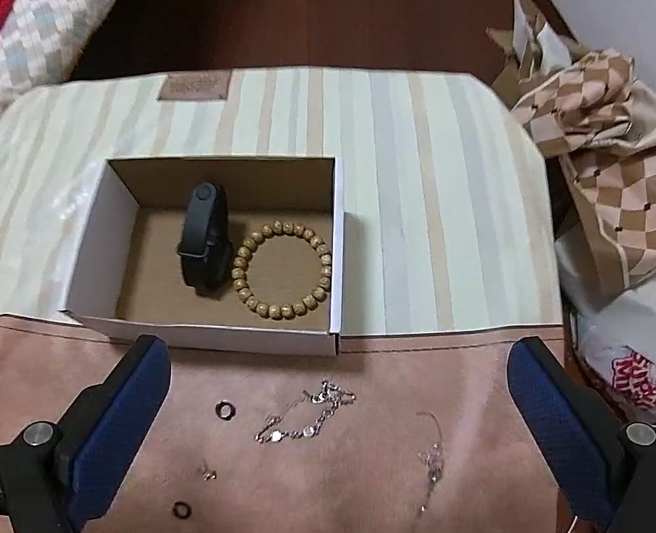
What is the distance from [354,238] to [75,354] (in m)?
0.247

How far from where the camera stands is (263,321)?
321 millimetres

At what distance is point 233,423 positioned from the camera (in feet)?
0.964

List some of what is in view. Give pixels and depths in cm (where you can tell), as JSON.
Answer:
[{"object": "black band", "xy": [203, 240]}, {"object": "silver bracelet", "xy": [306, 413]}, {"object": "bead bracelet", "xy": [281, 269]}, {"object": "thin necklace", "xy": [427, 491]}, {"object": "box", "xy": [84, 261], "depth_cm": 27.5}]

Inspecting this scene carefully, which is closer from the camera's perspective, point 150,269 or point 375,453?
point 375,453

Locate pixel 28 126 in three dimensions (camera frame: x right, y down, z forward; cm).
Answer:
(-34.6, -14.9, 40.2)

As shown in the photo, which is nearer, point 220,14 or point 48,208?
point 48,208

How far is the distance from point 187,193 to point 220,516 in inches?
9.64

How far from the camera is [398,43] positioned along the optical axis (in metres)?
1.079

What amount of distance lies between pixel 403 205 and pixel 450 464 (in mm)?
206

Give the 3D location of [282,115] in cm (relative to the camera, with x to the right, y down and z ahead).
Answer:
(-4.3, -14.0, 39.4)

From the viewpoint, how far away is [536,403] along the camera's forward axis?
9.2cm

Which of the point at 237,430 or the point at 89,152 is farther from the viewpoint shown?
the point at 89,152

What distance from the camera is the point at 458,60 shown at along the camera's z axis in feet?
3.458

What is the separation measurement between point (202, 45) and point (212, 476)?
1.147 m

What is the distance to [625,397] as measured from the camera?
57.4 cm

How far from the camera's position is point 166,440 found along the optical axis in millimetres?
288

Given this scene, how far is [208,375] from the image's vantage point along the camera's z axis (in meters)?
0.307
